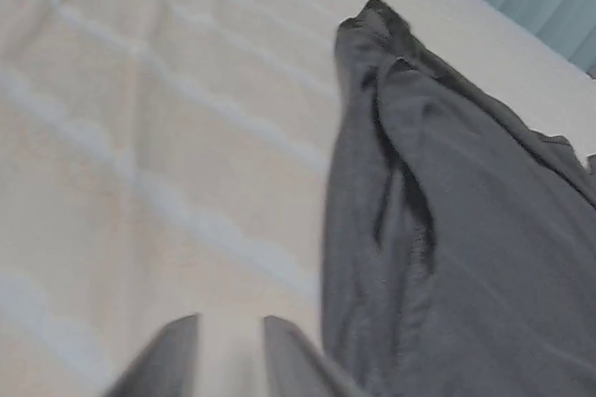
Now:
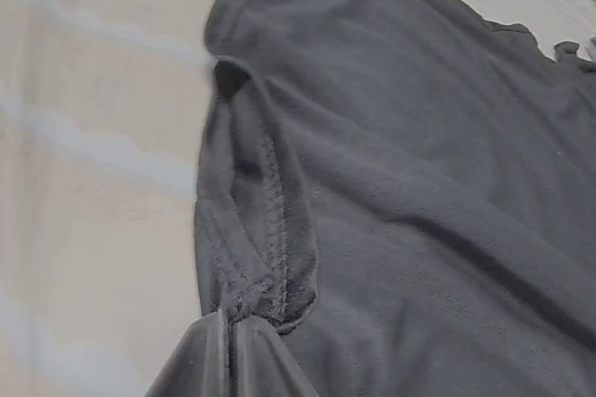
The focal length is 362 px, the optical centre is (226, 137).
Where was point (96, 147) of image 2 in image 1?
[205, 224]
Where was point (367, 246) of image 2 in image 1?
[431, 347]
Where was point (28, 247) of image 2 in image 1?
[139, 315]
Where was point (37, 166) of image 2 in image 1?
[149, 234]
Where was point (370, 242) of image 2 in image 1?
[434, 343]
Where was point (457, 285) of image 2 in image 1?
[497, 386]
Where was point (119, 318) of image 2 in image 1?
[223, 394]
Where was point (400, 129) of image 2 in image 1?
[460, 239]
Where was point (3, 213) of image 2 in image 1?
[114, 277]
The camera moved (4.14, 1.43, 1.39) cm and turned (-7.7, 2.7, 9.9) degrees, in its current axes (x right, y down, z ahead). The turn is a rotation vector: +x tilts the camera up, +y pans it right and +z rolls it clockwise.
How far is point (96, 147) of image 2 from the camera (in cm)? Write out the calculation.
In image 1: (205, 224)
Lens distortion: small
Corrected for the turn = (205, 224) rotated by (7.7, -2.7, -9.9) degrees = (199, 178)
Shift in x = 199 − 96 = 103 px
Pixels from centre = 199 − 226 = -27 px
Depth = (focal length × move right − pixels from centre × move ahead) ÷ shift = (362 × 4.14 − (-27) × 1.39) ÷ 103 = (1498.68 − (-37.53)) ÷ 103 = 1536.21 ÷ 103 = 14.9 cm
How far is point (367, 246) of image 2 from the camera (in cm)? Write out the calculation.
In image 1: (431, 347)
Lens distortion: too large to triangulate
Estimated depth ≈ 13.3 cm
